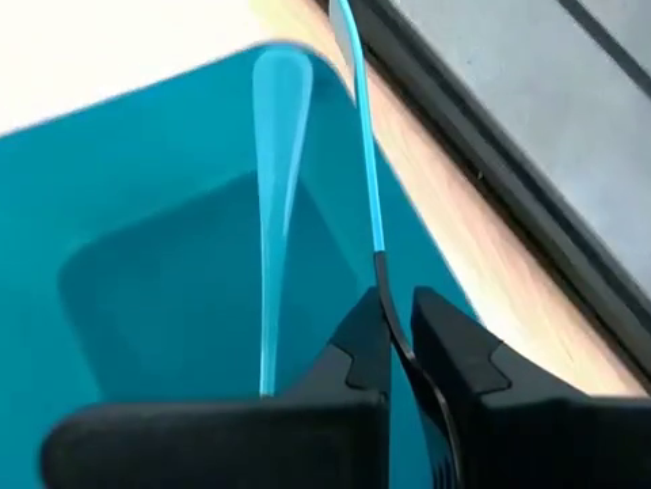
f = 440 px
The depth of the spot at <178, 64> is 21 cm.
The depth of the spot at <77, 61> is 20 cm.
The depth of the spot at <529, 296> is 20 cm.
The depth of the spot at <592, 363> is 19 cm.
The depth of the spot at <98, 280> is 18 cm.
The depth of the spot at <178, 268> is 18 cm.
